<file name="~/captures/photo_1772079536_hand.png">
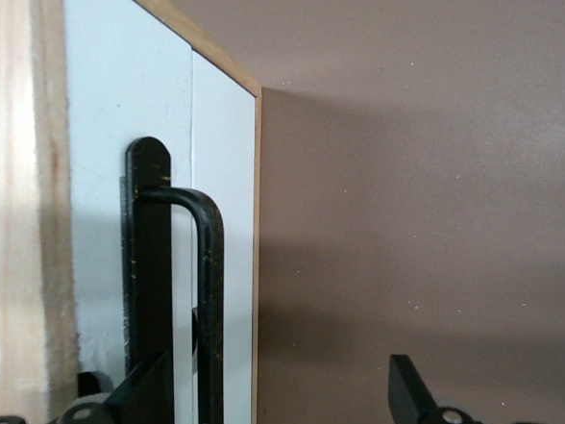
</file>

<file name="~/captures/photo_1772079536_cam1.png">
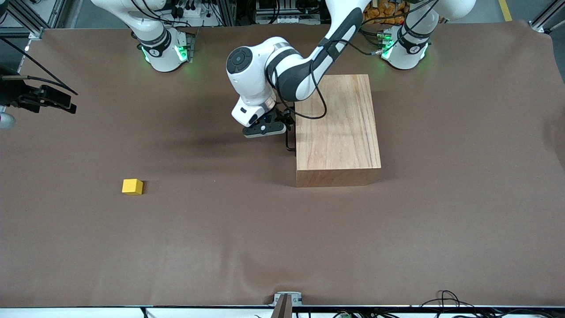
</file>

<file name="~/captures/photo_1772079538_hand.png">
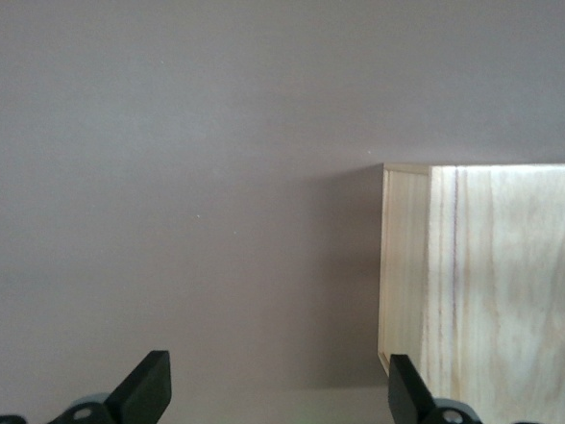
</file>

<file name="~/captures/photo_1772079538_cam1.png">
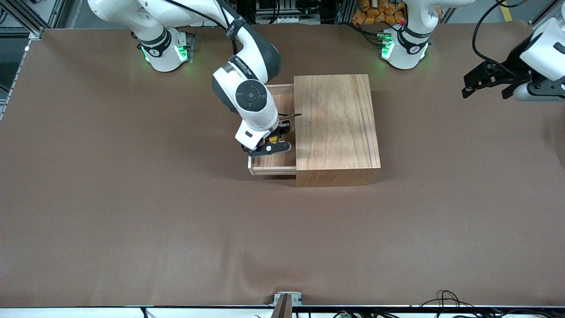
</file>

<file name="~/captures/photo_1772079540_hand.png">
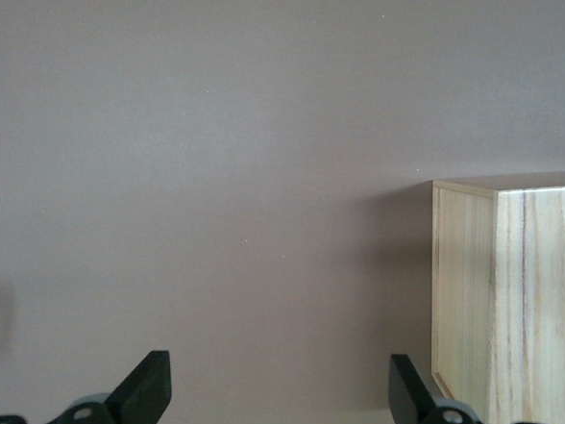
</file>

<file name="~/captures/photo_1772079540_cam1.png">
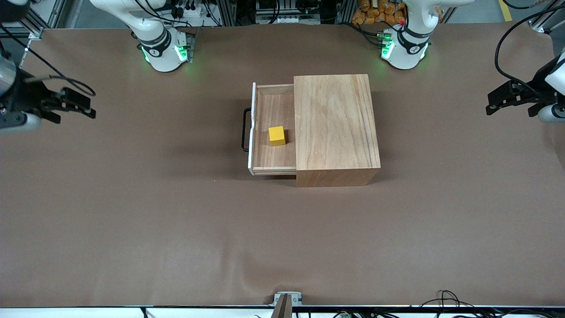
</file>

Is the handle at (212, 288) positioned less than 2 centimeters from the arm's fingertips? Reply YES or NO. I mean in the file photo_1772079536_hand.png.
NO
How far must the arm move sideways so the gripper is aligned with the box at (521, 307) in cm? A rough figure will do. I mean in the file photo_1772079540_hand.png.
Measured left/right from the fingertips, the box at (521, 307) sits 25 centimeters right.
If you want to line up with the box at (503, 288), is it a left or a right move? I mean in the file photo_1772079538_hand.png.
For alignment with the box at (503, 288), the direction of travel is right.
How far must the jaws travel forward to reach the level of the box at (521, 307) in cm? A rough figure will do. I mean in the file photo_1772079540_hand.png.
The axial distance from the jaws to the box at (521, 307) is 25 centimeters.
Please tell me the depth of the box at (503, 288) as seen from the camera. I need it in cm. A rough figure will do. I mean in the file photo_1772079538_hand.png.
Relative to the camera, the box at (503, 288) sits at a depth of 44 centimeters.
